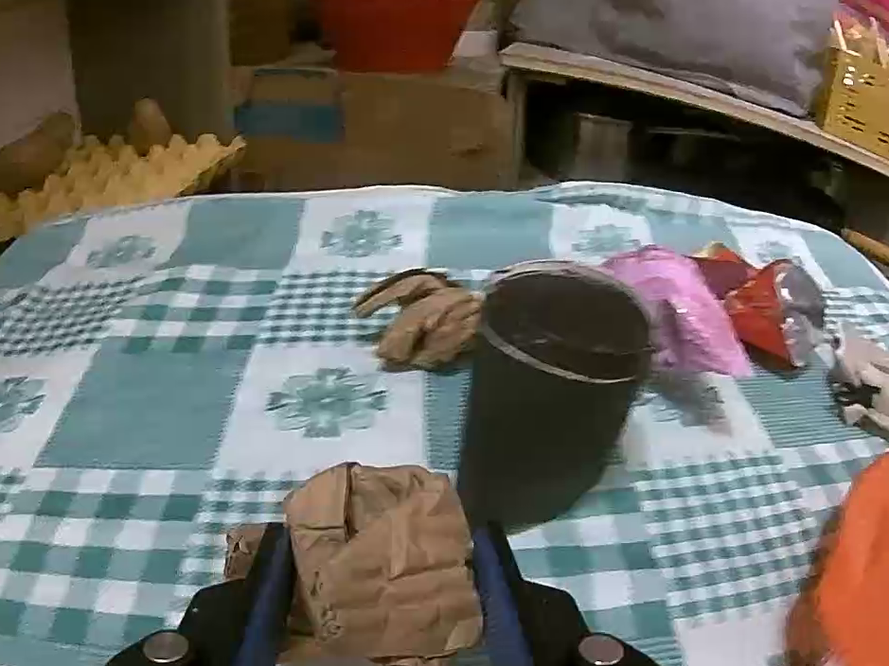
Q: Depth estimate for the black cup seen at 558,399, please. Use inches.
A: Depth: 6.2 in.
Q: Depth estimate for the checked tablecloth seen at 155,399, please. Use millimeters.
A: The camera is 242 mm from the checked tablecloth seen at 155,399.
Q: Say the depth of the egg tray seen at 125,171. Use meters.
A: Roughly 0.611 m.
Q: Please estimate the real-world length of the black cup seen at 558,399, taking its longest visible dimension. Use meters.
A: 0.090 m or so.
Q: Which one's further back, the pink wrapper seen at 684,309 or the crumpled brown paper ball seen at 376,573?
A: Probably the pink wrapper.
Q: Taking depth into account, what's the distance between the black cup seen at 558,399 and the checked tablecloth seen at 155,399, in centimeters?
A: I get 17.0 cm.
